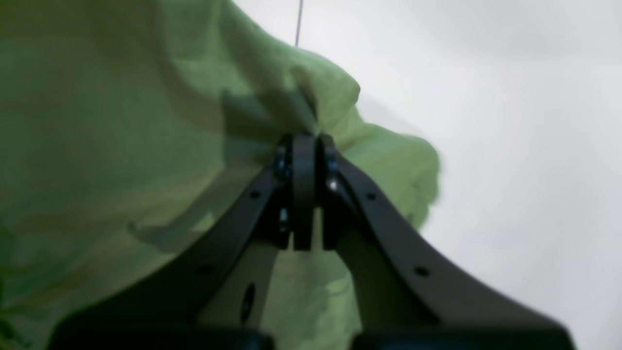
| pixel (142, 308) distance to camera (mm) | 46 |
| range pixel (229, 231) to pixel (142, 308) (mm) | 23 |
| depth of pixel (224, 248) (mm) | 60 |
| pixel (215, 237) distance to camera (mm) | 63 |
